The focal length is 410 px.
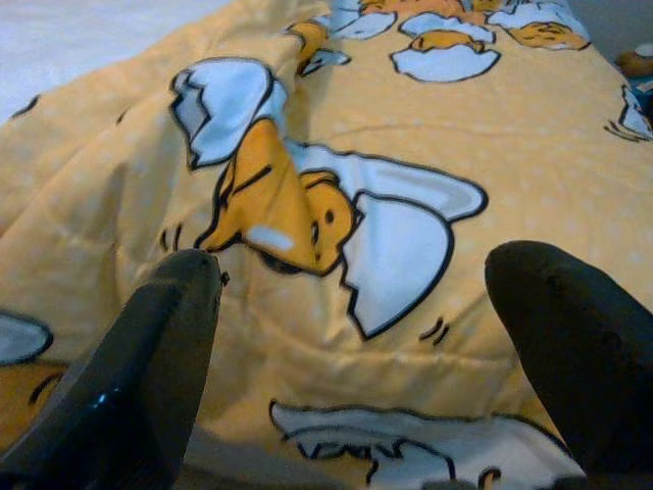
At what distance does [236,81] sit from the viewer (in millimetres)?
360

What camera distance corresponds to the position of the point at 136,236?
0.351 meters

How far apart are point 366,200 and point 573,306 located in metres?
0.275

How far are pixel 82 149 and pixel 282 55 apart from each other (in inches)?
7.74

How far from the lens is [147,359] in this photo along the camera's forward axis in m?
0.061

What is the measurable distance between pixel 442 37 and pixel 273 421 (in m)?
0.546

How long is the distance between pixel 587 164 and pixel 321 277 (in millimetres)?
258

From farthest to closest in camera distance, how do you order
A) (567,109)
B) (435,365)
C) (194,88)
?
1. (567,109)
2. (194,88)
3. (435,365)

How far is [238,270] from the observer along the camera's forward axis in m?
0.329

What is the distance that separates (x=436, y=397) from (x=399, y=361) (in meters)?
0.042

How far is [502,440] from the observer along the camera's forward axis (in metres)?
0.328

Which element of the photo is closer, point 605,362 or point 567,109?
point 605,362

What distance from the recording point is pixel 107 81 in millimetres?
416

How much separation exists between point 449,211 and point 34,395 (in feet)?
1.284

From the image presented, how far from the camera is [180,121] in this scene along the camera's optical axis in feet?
1.167

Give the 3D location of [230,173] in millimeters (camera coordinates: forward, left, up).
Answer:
(343, 79, 57)

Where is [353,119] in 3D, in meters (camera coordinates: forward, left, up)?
(0.421, -0.029, 0.124)

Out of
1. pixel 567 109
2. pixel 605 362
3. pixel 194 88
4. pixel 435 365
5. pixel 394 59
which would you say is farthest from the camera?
pixel 394 59

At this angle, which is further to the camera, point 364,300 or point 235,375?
point 235,375

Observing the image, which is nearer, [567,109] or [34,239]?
[34,239]

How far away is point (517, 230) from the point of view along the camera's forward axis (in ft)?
1.025

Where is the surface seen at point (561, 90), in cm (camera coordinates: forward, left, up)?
(46.7, -26.8, 17.2)

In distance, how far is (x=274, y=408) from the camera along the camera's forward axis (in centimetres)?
35.7
